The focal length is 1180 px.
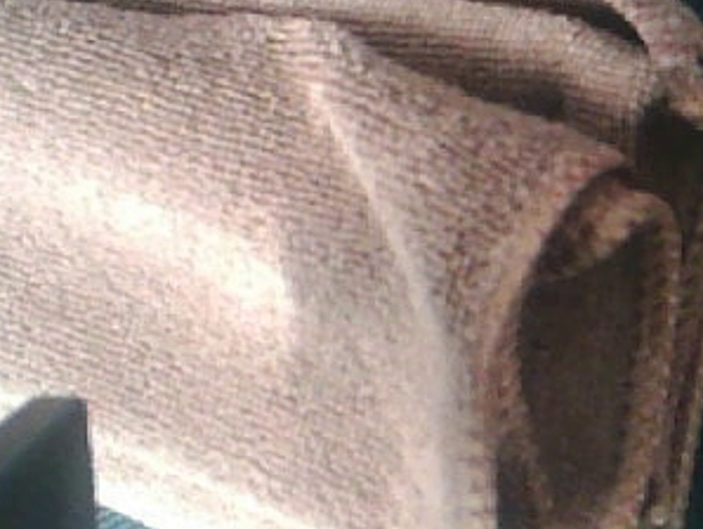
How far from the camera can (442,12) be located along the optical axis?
14.6 centimetres

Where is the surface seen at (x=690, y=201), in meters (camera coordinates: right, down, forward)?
(0.040, -0.007, 0.139)

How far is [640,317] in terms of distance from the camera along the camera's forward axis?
0.443ft

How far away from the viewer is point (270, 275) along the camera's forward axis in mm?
141

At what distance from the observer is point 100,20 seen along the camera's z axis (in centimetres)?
15.8

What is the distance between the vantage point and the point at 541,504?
0.134m

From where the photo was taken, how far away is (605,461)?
0.451 feet

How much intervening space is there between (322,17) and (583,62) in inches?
1.46

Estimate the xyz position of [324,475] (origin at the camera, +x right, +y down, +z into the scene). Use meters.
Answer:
(-0.003, 0.025, 0.145)

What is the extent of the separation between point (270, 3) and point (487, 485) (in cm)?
7.1

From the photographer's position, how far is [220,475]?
15.4 centimetres

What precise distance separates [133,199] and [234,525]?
4.5 centimetres

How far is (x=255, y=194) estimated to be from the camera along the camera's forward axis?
0.140 meters

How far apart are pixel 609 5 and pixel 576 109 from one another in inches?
0.50

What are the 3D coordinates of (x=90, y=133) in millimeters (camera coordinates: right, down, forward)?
(-33, -16, 149)

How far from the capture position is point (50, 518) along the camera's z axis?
0.363 feet

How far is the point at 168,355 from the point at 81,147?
2.9 centimetres

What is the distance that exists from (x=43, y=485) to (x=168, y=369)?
0.047 metres
